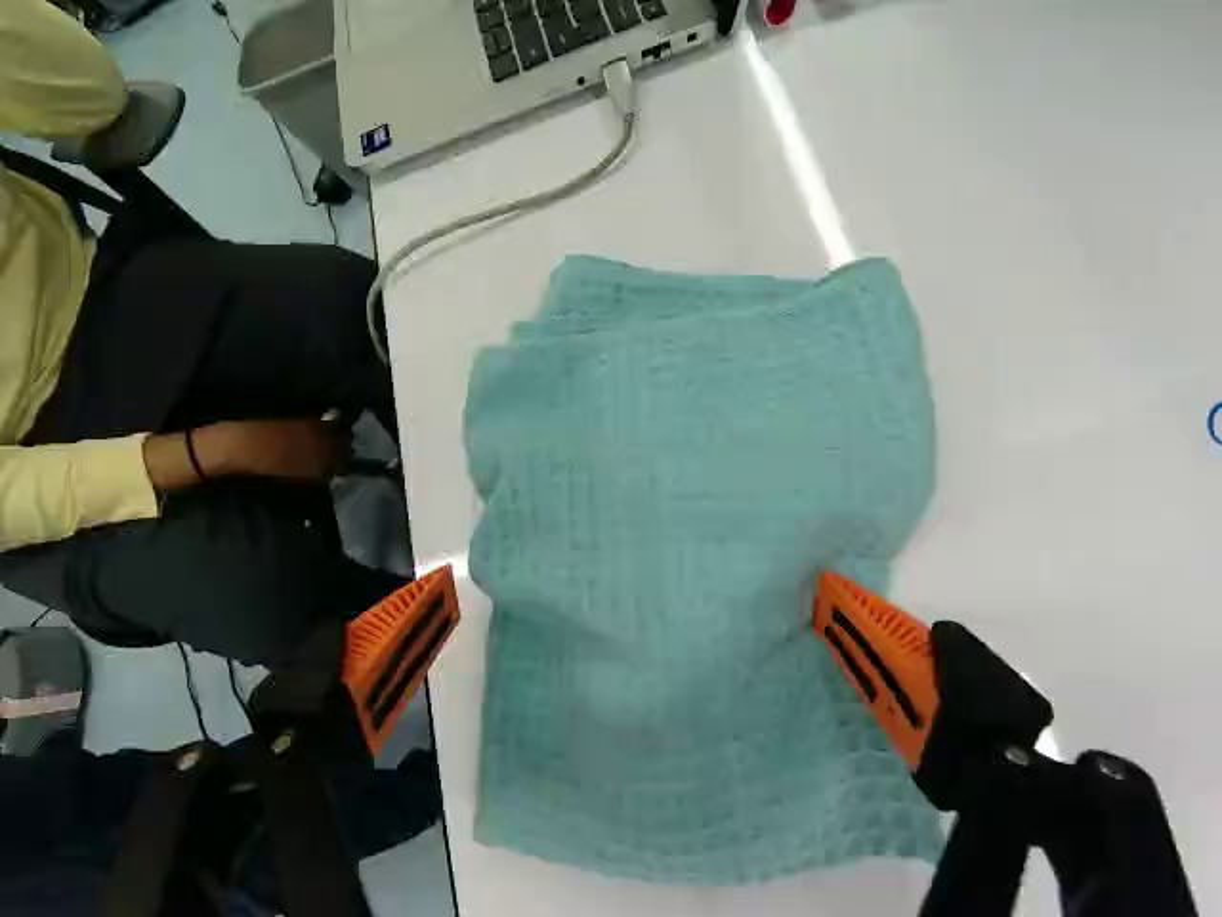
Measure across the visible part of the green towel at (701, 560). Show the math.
Actual size ≈ 23.2 cm
Edge pixels: (696, 275), (708, 882)
Size in the image = √((708 − 696)² + (882 − 275)²) = 607 px
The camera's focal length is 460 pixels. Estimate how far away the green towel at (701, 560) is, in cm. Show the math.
Depth = focal length × actual size / size in the image = 460 × 23.2 / 607 = 17.6 cm
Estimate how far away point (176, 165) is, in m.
1.557
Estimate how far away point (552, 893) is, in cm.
16.7
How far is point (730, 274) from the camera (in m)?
0.215
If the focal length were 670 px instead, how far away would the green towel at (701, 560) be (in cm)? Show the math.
Depth = focal length × actual size / size in the image = 670 × 23.2 / 607 = 25.6 cm
